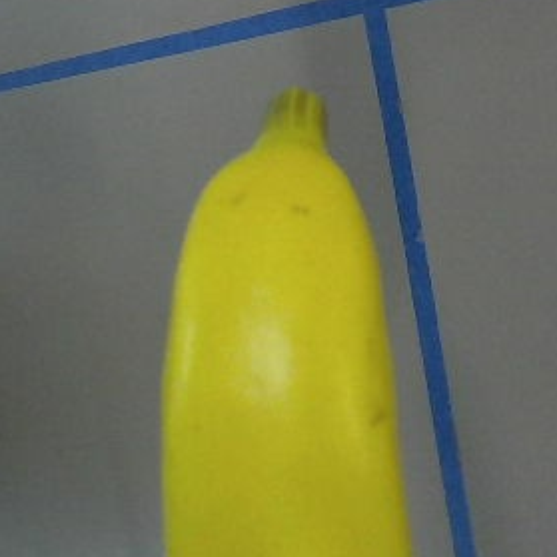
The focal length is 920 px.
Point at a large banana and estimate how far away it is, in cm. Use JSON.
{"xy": [288, 534], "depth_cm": 12.7}
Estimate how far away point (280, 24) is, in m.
0.42
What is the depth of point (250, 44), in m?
0.43
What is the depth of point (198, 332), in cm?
13.9
